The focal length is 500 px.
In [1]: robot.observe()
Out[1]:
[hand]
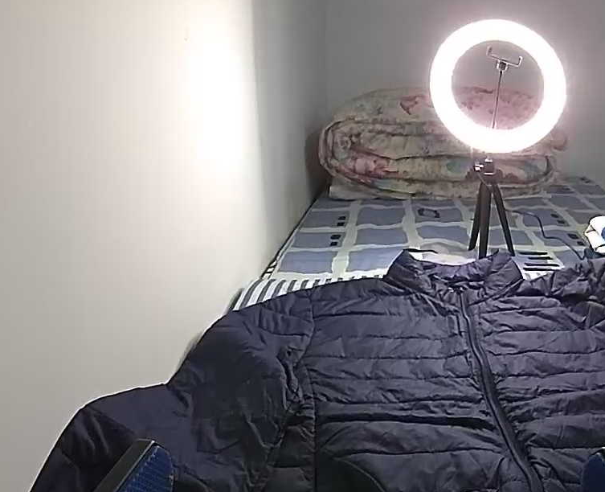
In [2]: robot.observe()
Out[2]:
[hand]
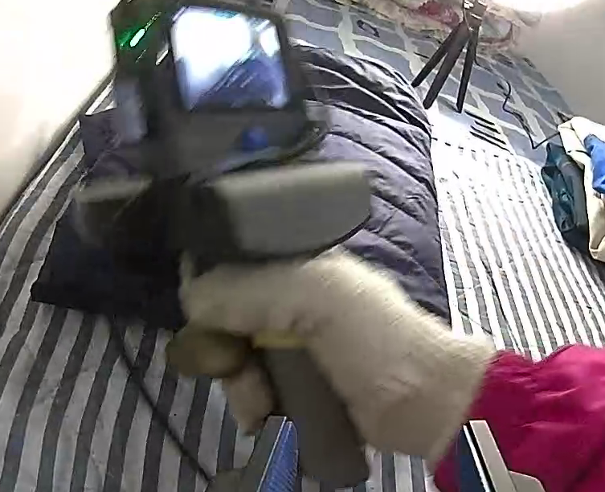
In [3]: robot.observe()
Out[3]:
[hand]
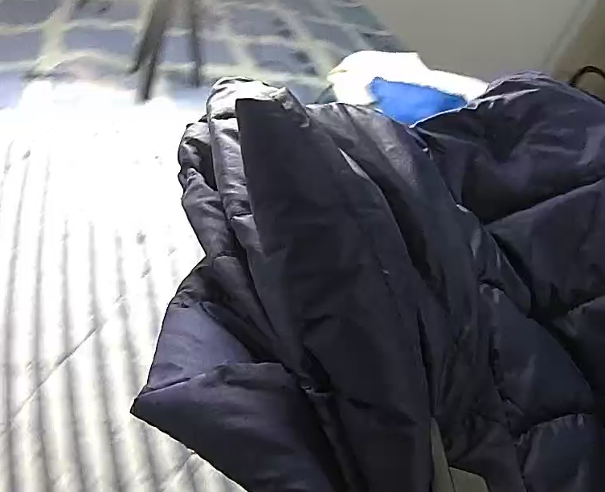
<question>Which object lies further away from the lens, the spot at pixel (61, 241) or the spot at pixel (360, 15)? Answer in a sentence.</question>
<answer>The spot at pixel (360, 15) is the more distant one.</answer>
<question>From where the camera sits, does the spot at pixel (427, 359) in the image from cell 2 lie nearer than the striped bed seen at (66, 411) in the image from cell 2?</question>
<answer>yes</answer>
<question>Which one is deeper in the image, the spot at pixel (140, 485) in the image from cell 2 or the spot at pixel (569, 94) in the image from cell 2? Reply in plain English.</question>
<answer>Probably the spot at pixel (569, 94) in the image from cell 2.</answer>
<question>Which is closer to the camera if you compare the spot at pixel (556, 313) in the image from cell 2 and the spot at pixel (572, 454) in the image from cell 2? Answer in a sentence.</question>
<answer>The spot at pixel (572, 454) in the image from cell 2 is closest.</answer>
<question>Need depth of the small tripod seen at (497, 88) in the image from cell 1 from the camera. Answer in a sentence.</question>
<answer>It's 92.9cm away.</answer>
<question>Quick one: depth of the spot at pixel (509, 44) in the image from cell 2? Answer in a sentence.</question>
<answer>It's roughly 127.3cm from the lens.</answer>
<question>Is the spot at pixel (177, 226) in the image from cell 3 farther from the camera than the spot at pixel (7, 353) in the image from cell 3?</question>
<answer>yes</answer>
